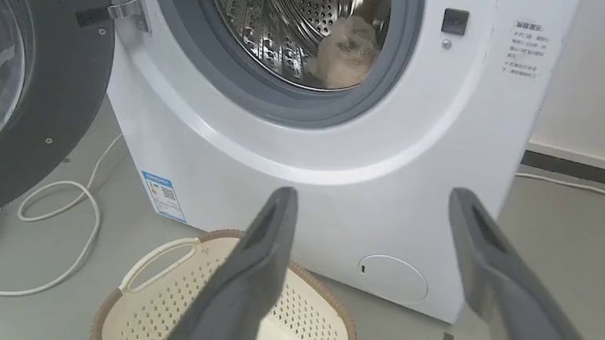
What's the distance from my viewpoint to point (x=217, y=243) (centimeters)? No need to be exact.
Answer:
about 60 centimeters
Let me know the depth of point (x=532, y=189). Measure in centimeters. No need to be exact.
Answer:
about 84 centimeters
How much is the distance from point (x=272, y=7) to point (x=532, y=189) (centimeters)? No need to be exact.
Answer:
about 73 centimeters
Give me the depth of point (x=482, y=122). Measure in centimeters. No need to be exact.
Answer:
about 36 centimeters
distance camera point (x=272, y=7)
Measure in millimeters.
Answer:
about 817 millimeters
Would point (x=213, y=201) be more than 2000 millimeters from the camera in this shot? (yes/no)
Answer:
no
